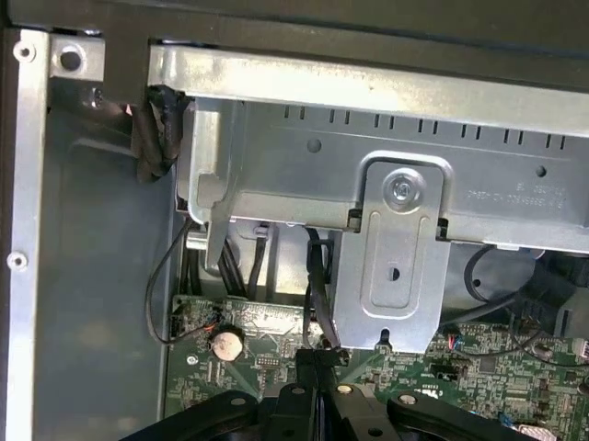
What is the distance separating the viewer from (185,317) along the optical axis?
0.246m

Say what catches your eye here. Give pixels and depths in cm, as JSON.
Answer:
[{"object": "metal drive bracket", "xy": [390, 248], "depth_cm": 16.0}]

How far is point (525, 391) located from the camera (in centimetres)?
25.7

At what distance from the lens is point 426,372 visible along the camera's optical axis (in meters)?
0.254

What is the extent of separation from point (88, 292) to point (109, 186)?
43 millimetres

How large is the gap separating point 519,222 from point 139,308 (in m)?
0.192

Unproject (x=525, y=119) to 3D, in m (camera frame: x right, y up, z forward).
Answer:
(0.058, 0.026, 0.089)

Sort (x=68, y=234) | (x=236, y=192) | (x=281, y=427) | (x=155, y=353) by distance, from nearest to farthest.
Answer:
(x=281, y=427)
(x=68, y=234)
(x=236, y=192)
(x=155, y=353)

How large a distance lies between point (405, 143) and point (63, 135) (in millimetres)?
128

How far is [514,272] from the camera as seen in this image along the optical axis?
0.262m

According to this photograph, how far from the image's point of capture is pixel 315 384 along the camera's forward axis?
11.5 cm

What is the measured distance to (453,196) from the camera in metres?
0.160

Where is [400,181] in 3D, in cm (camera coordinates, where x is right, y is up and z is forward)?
(4.7, 1.9, 15.8)

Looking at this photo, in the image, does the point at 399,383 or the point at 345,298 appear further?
the point at 399,383

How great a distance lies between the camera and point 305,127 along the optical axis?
154mm

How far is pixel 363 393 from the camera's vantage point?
0.352ft

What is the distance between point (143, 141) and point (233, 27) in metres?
0.061

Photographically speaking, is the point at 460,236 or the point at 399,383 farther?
the point at 399,383
